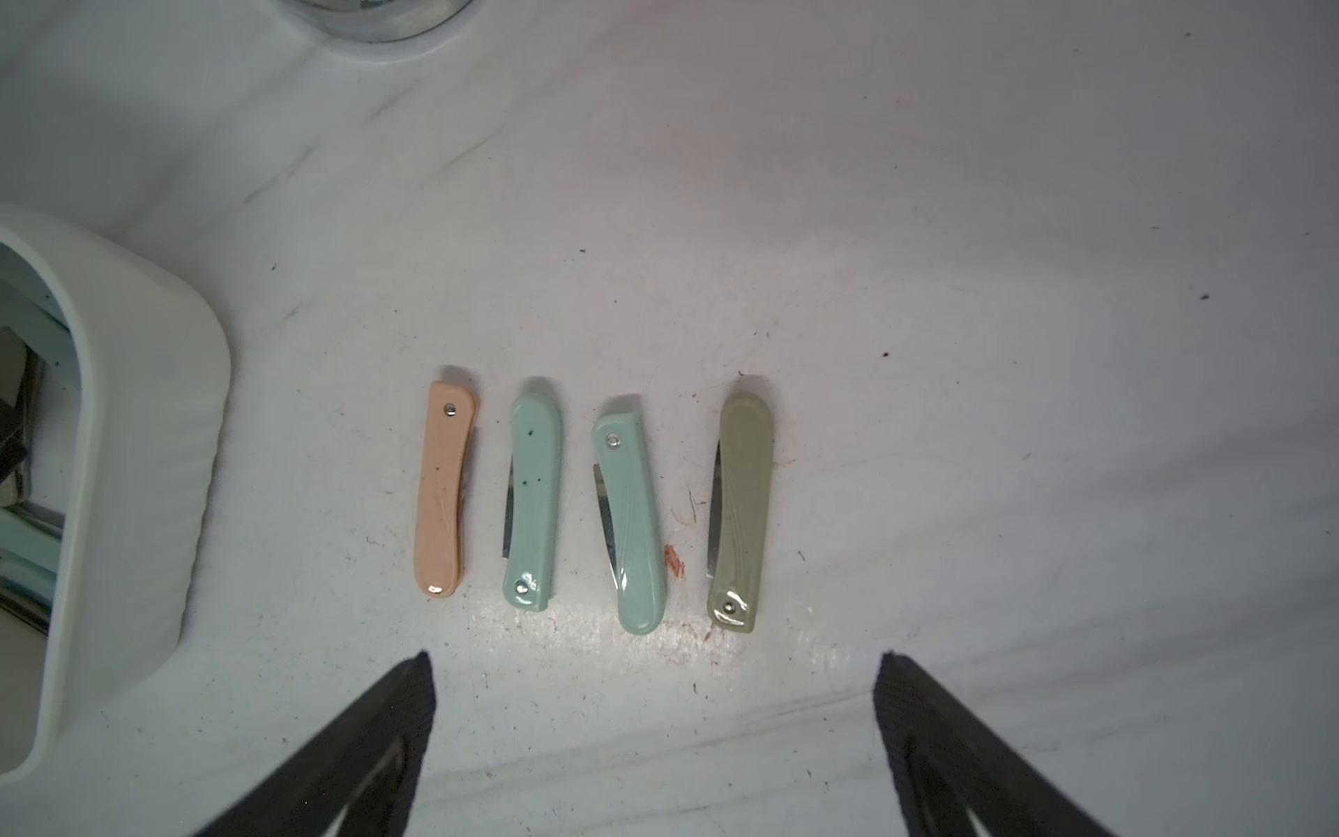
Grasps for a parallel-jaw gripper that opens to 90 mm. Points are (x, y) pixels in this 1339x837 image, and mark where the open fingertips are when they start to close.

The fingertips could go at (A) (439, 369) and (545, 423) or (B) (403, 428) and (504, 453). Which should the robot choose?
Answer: B

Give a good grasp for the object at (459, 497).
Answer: [[407, 479], [487, 497]]

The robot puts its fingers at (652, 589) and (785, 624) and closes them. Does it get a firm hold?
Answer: No

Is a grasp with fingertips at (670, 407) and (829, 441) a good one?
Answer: Yes

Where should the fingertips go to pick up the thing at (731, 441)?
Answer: [[681, 509], [793, 510]]

